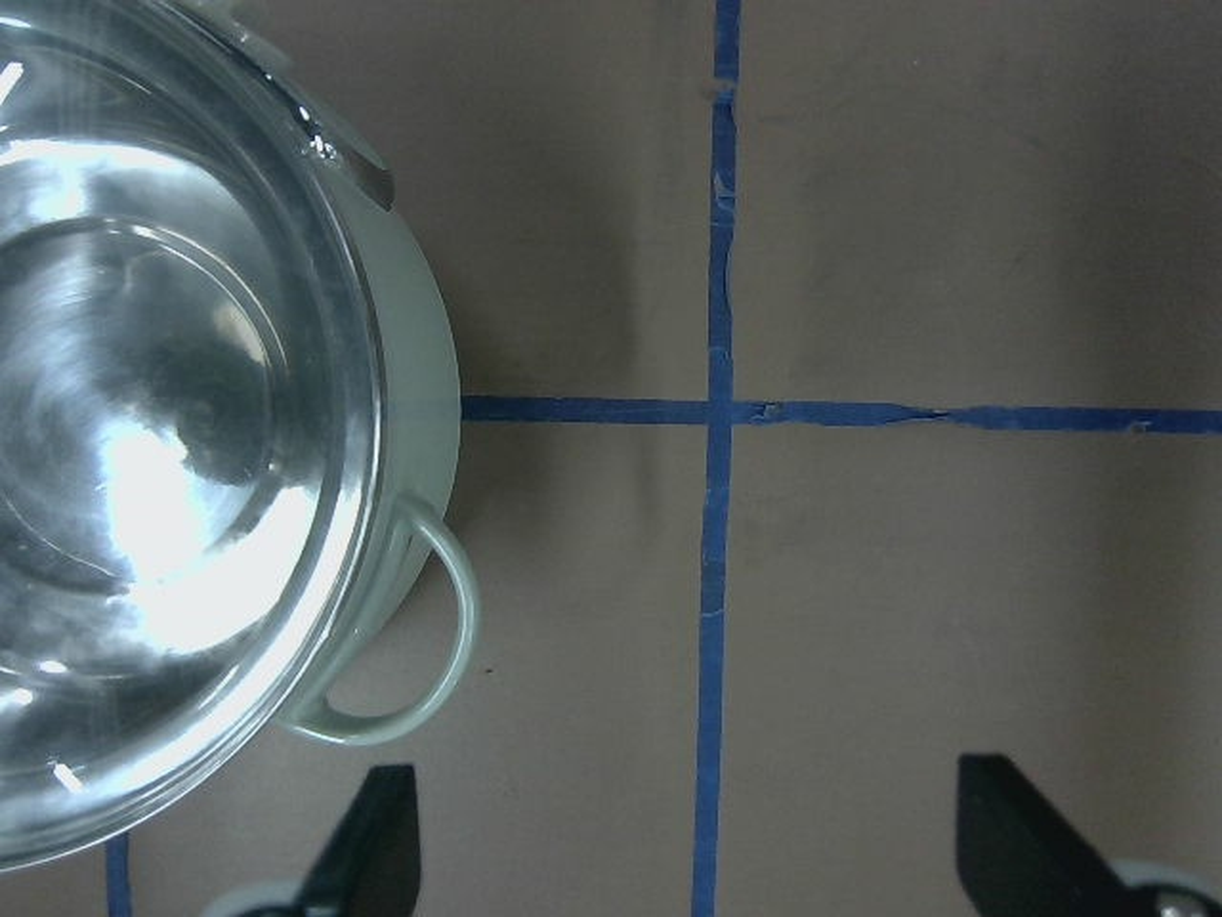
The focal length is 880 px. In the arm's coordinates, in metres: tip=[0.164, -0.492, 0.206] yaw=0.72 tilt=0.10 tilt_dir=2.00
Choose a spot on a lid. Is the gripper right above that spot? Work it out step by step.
Lid: pixel (188, 348)
Where the gripper would land: (631, 602)
Offset right in the picture: about -0.157 m
Offset up in the picture: about 0.100 m
Picture right, in the arm's axes = (cos(yaw), sin(yaw)) = (cos(0.72), sin(0.72)) = (0.752, 0.659)
Picture up, in the arm's axes = (-sin(yaw), cos(yaw)) = (-0.659, 0.752)
Move = offset right * picture right + offset up * picture up = -0.157 * (0.752, 0.659) + 0.100 * (-0.659, 0.752) = (-0.184, -0.028) m
Target = tip + move = (0.164, -0.492) + (-0.184, -0.028) = (-0.020, -0.520) m
Distance to move = sqrt((-0.184)^2 + (-0.028)^2) = 0.186 m
Lined up (within 0.02 m)? 0.186 >= 0.02, so no
